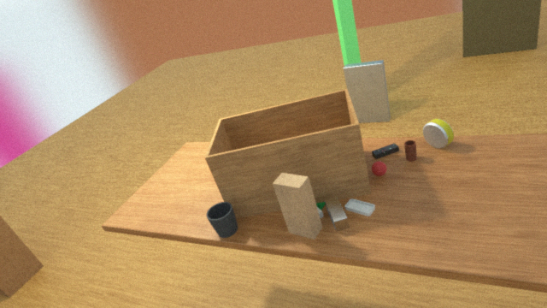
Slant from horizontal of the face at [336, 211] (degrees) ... 1
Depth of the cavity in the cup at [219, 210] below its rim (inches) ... 2.6
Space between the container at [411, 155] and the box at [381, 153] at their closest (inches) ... 1.6
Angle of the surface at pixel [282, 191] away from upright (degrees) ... 0
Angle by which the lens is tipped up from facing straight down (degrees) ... 60
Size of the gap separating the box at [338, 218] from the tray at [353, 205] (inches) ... 0.5
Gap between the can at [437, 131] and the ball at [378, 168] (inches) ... 6.6
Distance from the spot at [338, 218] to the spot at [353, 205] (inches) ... 3.7
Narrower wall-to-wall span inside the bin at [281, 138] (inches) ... 8.5
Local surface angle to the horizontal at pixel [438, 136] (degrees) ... 90
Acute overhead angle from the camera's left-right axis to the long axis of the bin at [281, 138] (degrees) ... 3
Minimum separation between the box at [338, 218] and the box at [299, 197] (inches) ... 1.1
